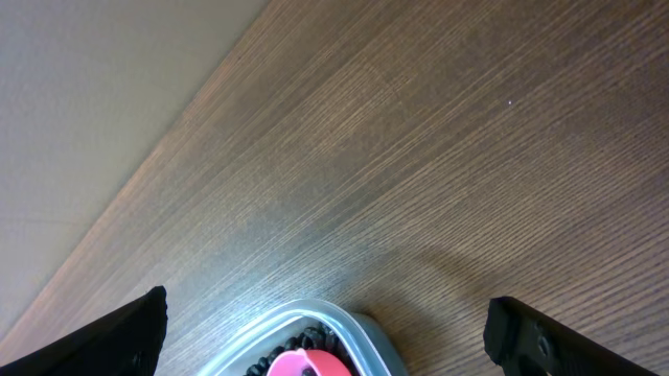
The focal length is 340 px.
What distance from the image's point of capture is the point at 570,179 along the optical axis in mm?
200

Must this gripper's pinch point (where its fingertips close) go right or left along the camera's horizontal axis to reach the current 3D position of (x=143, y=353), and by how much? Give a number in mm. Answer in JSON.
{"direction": "left", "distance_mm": 46}

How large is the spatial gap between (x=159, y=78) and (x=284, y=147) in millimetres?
175

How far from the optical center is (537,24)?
0.724 feet

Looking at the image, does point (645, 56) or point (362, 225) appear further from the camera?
point (362, 225)

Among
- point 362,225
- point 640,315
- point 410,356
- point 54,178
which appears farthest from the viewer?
point 54,178

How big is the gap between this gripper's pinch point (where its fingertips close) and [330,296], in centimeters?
18.7

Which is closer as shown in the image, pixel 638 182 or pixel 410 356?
pixel 638 182

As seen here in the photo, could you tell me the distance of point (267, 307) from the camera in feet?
1.006

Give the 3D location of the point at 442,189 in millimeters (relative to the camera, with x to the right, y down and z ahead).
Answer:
(79, 2, 239)

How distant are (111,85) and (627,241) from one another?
44.7cm

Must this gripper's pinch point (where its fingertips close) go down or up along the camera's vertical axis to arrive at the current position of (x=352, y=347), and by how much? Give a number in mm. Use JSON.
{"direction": "down", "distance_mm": 50}

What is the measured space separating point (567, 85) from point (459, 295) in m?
0.149

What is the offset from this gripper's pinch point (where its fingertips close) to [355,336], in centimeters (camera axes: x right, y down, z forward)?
(1.4, 4.6, 8.9)

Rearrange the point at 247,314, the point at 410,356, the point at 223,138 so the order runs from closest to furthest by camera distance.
the point at 410,356
the point at 247,314
the point at 223,138

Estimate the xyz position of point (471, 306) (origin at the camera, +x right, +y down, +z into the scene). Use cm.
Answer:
(9.1, 7.7, 21.9)

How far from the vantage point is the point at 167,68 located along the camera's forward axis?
36.7 centimetres

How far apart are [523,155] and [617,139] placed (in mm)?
47

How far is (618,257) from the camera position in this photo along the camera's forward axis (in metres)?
0.184

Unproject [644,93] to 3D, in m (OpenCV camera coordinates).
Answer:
(0.175, -0.053, 0.188)

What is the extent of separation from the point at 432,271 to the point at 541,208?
80 millimetres

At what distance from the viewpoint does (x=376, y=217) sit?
262mm

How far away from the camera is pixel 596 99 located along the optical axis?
0.651ft

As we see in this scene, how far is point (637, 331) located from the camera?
0.176 m

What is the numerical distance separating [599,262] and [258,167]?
0.899ft

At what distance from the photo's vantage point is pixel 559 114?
0.680ft

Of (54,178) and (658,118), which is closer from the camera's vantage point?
(658,118)
